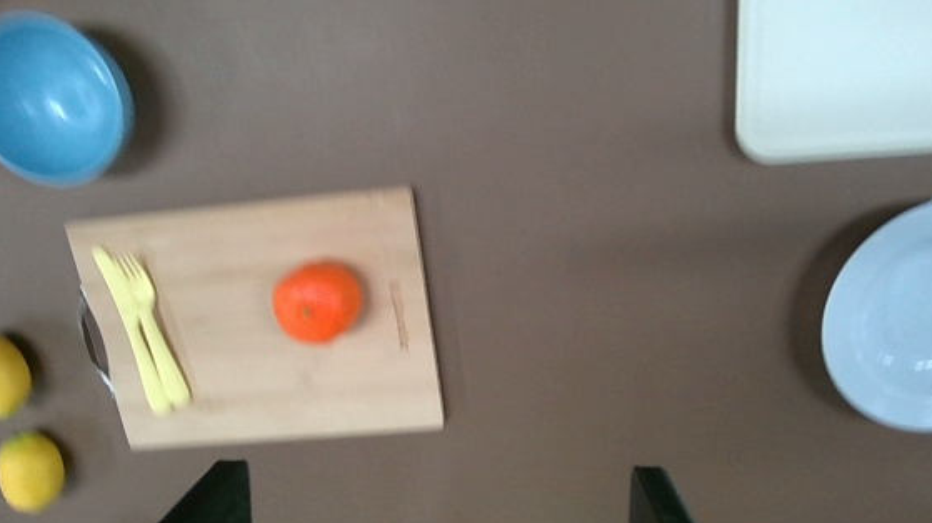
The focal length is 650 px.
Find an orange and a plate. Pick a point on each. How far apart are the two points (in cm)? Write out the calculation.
Orange: at (319, 300), depth ~ 55.1 cm
Plate: at (916, 325), depth ~ 59.4 cm
Gap in the image plane ~ 54.2 cm
Depth gap = 59.4 - 55.1 = 4.3 cm
Straight-line distance = sqrt(gap in the image plane**2 + depth gap**2) = sqrt(54.2**2 + 4.3**2) = 54.4 cm
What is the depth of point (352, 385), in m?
0.63
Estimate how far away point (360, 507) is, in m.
0.69
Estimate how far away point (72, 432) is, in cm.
67.7
